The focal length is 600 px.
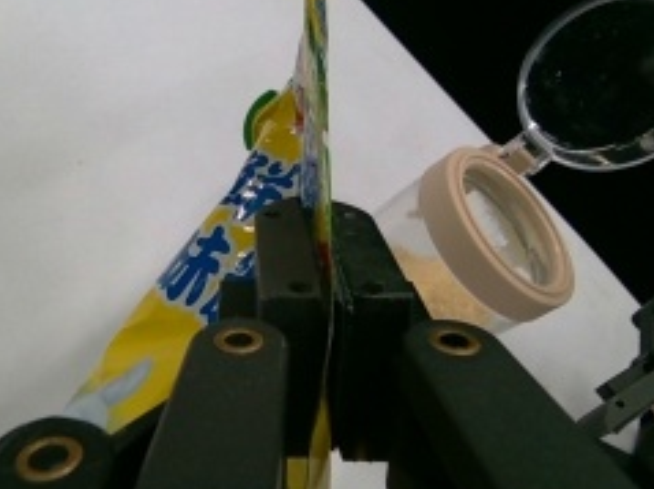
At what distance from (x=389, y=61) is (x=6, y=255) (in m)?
0.372

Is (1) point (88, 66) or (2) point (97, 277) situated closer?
(2) point (97, 277)

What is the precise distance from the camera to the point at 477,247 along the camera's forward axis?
0.239 metres

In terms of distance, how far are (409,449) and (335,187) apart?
0.289m

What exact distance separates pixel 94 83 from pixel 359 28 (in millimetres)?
280

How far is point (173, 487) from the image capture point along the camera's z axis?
5.2cm

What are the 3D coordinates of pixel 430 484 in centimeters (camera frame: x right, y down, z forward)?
(1.2, 2.9, 7.4)

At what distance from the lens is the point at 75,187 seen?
23.9 centimetres

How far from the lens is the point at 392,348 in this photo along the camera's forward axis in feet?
0.274

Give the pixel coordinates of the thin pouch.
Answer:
[299,146]

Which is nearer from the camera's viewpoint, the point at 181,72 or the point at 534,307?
the point at 534,307

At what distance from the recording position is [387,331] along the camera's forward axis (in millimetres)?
83

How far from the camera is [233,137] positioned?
323 millimetres

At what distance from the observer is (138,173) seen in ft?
0.872

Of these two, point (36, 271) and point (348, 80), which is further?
point (348, 80)

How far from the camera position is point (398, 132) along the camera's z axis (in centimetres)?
44.6

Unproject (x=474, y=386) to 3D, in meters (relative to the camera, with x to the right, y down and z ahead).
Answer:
(0.016, 0.016, 0.068)

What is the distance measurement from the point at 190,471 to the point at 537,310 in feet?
0.738
